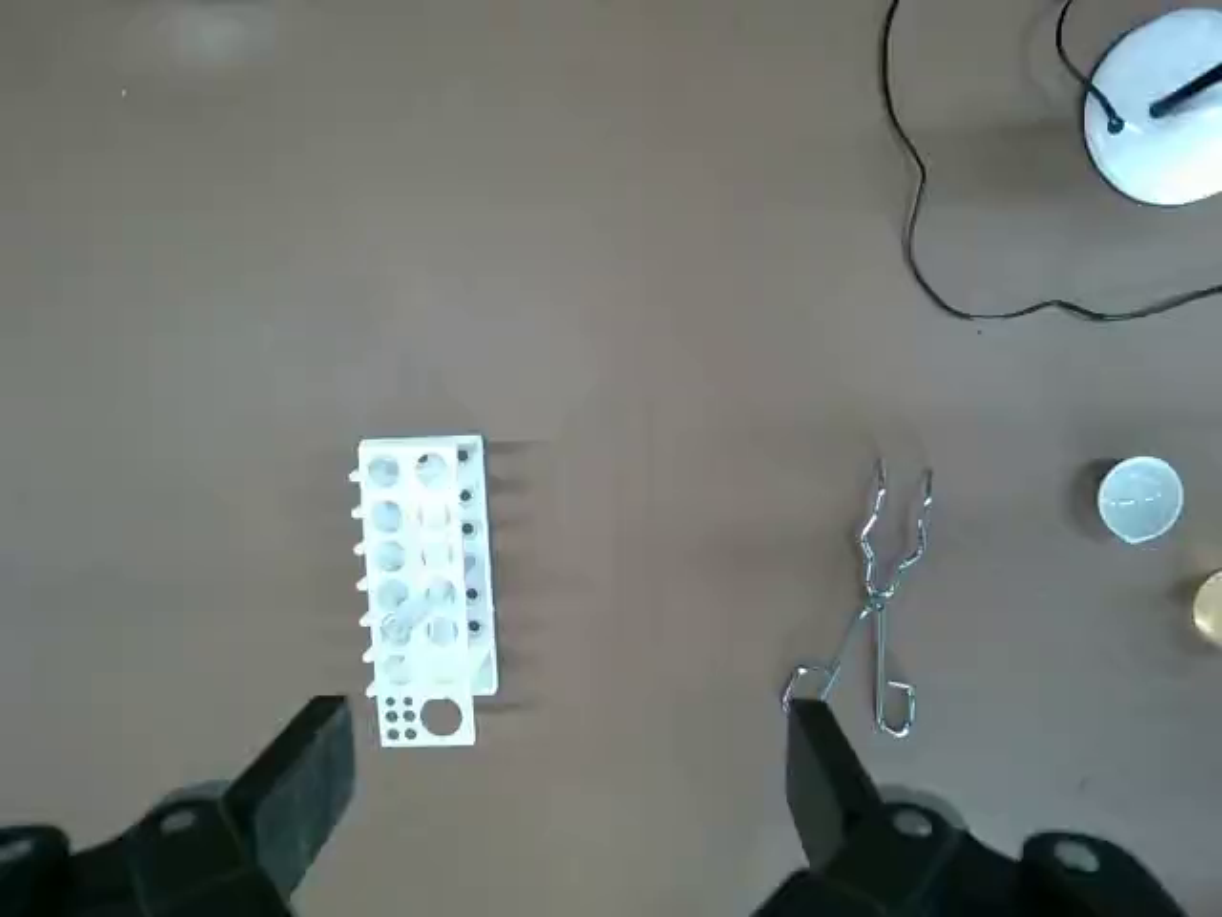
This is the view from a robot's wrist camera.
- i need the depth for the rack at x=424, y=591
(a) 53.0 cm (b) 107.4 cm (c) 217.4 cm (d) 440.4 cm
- a
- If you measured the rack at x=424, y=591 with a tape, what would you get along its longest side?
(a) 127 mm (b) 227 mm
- b
